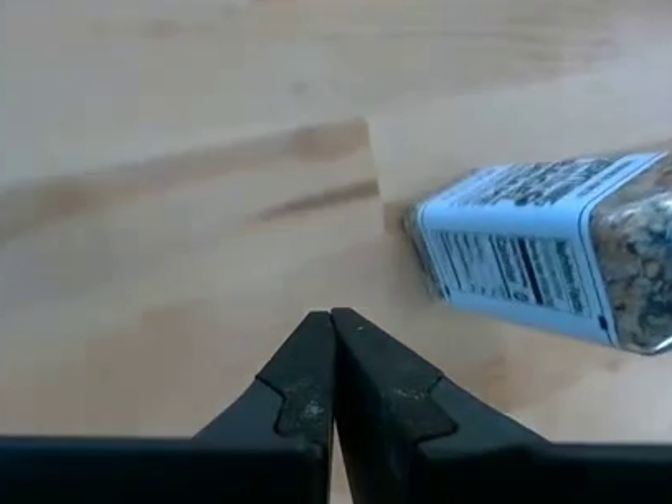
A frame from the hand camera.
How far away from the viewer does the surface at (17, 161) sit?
0.134 metres
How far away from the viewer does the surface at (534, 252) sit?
0.148 metres
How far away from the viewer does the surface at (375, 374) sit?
0.076 metres
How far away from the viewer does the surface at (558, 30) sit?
0.235 metres
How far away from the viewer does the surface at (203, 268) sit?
0.163 metres
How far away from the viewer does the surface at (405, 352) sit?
0.084 metres
